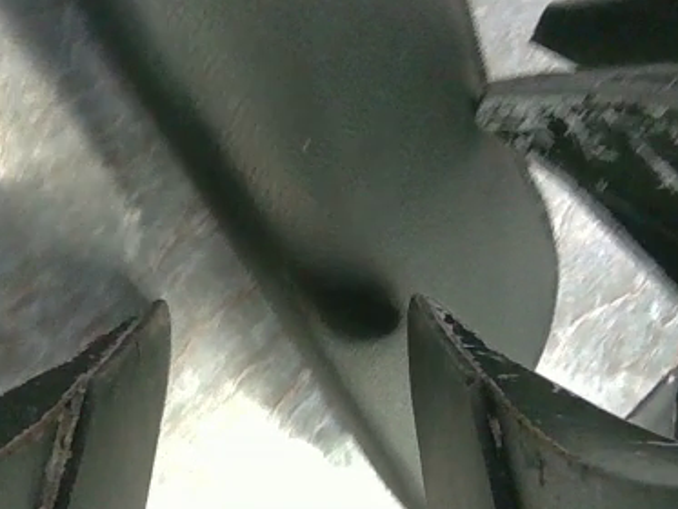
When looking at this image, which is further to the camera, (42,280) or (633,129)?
(633,129)

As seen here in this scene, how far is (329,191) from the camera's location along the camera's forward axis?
14.5 cm

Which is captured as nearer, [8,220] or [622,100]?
[8,220]

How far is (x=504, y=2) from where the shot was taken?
214mm

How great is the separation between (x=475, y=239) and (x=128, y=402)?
0.104m

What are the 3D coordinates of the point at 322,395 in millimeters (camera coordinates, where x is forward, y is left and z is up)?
(194, 5, -38)

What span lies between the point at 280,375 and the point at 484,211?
6.7 centimetres

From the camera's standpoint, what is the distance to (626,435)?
87 millimetres

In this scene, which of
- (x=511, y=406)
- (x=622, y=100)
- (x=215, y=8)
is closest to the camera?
(x=511, y=406)

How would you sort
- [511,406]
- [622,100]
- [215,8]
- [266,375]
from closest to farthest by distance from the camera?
[511,406], [215,8], [622,100], [266,375]

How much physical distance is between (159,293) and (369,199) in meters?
0.050

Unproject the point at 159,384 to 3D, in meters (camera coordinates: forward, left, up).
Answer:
(0.137, 0.035, -0.025)

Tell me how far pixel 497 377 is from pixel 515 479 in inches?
0.97

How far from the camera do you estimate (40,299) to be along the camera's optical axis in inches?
5.20

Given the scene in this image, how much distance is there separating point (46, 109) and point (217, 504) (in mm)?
104

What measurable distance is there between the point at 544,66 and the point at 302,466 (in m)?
0.148

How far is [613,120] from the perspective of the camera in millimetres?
153

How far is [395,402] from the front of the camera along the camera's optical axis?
0.561ft

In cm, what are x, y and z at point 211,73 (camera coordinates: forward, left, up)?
(12.2, 2.2, 3.2)

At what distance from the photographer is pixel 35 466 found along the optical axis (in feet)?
0.240

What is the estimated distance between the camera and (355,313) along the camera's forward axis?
15.7 cm

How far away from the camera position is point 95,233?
137 mm
